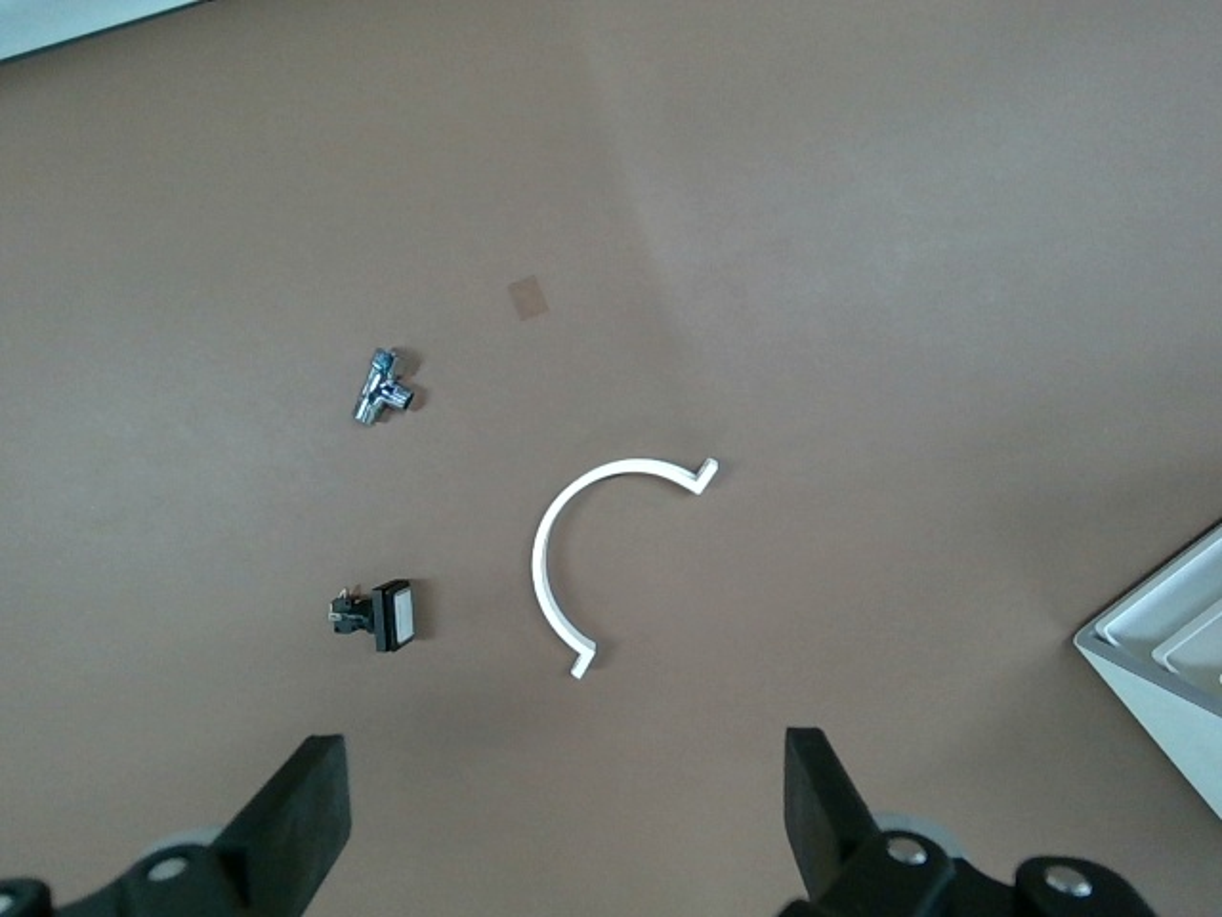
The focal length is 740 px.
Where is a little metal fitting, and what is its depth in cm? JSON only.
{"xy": [384, 392], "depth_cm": 56.5}
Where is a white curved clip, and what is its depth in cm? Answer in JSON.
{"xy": [694, 482], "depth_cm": 56.1}
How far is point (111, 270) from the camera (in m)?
0.578
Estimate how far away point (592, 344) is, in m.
0.571
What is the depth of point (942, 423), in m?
0.567
